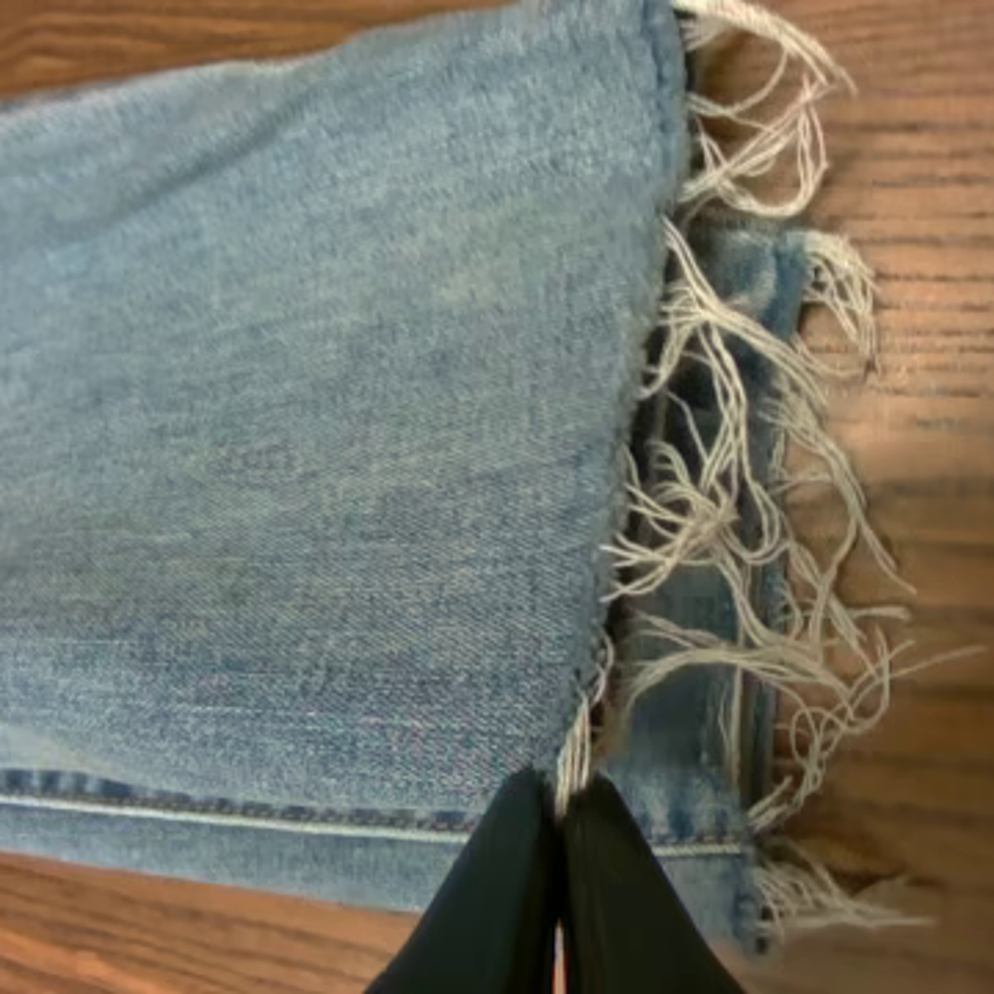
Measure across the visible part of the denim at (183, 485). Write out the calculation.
Actual span ≈ 16.4 cm
Opposite edges: (183, 73), (183, 873)
Span in pixels = 873 - 73 = 800 px
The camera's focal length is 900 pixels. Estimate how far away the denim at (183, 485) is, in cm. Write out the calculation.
Distance from the camera = focal length · actual span / span in pixels = 900 · 16.4 / 800 = 18.4 cm
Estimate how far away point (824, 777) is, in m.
0.144
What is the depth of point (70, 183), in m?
0.193
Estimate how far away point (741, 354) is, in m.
0.144
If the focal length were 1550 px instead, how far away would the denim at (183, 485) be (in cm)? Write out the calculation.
Distance from the camera = focal length · actual span / span in pixels = 1550 · 16.4 / 800 = 31.8 cm
